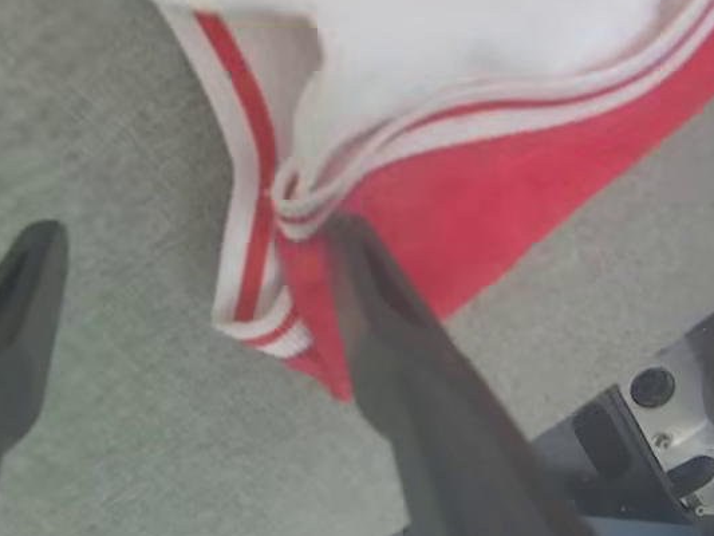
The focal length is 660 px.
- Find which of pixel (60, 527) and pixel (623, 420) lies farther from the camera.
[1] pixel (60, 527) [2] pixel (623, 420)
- 2
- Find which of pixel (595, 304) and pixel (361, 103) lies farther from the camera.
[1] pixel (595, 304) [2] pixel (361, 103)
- 1
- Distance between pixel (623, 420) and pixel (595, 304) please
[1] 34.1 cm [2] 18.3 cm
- 1
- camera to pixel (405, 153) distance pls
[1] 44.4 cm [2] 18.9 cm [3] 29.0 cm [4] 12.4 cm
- 4
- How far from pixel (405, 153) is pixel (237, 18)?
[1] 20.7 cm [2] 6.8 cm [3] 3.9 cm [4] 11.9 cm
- 3
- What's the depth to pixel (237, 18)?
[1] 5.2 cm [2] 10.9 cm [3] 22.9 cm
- 2
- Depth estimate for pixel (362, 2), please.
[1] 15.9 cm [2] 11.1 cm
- 2
